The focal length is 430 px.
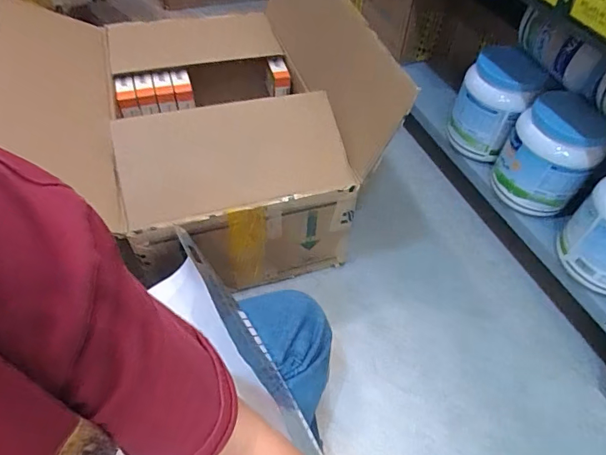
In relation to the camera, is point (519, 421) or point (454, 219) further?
point (454, 219)

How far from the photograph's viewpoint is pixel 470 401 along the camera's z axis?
659 mm

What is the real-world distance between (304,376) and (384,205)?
44.7 centimetres

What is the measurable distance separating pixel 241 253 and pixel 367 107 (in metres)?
0.490

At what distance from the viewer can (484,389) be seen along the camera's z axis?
670 millimetres

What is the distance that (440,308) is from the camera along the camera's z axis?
2.523 ft

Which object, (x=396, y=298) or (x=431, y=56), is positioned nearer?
(x=396, y=298)

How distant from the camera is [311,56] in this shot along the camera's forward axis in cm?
101.0

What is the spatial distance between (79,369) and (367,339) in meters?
0.551

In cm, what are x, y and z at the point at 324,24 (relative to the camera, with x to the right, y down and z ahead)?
(4.4, -39.9, 84.8)

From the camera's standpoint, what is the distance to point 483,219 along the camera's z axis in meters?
0.874

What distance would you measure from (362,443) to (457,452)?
5.38 inches

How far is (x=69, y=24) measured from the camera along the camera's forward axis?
827 mm

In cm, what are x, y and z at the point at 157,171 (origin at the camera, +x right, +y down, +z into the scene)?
(-21.8, -8.4, 66.9)

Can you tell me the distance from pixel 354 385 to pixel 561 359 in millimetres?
360

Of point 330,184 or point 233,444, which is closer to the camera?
point 233,444

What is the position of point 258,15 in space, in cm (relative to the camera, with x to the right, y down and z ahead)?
(-9.8, -46.9, 96.6)

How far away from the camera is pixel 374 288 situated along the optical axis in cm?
78.7

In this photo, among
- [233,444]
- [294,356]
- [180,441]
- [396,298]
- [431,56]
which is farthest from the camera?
[431,56]

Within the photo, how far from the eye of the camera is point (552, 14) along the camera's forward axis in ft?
2.075

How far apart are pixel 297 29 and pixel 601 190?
707 mm

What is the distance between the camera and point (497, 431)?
63.3 centimetres

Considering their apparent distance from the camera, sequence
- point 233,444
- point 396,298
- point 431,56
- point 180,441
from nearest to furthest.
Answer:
point 180,441
point 233,444
point 396,298
point 431,56
